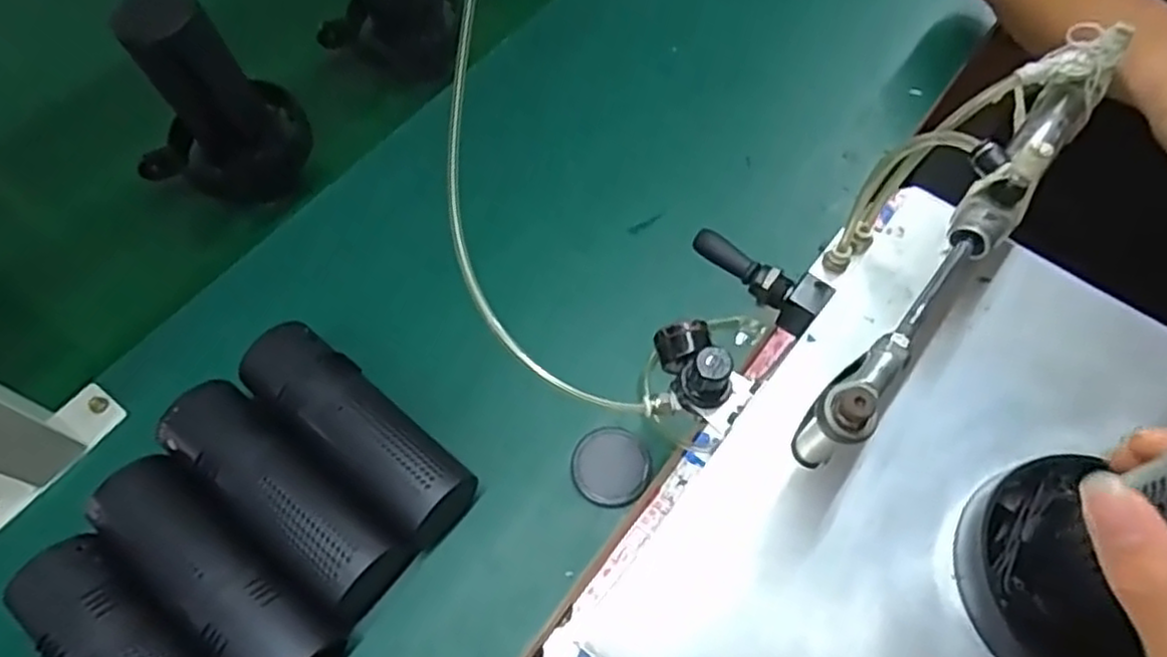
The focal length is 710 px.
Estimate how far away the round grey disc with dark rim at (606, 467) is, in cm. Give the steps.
Opposite edges: (612, 426), (612, 508)
Actual span ≈ 5.4 cm
Span in the image = 508 − 426 = 82 px
Distance from the camera = focal length × actual span / span in the image = 710 × 5.4 / 82 = 46.8 cm
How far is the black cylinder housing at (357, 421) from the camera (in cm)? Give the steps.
Opposite edges: (260, 335), (456, 522)
Actual span ≈ 17.4 cm
Span in the image = √((456 − 260)² + (522 − 335)²) = 271 px
Distance from the camera = focal length × actual span / span in the image = 710 × 17.4 / 271 = 45.6 cm
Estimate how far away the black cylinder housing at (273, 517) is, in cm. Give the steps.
Opposite edges: (179, 397), (381, 594)
Actual span ≈ 17.1 cm
Span in the image = √((381 − 179)² + (594 − 397)²) = 282 px
Distance from the camera = focal length × actual span / span in the image = 710 × 17.1 / 282 = 43.1 cm
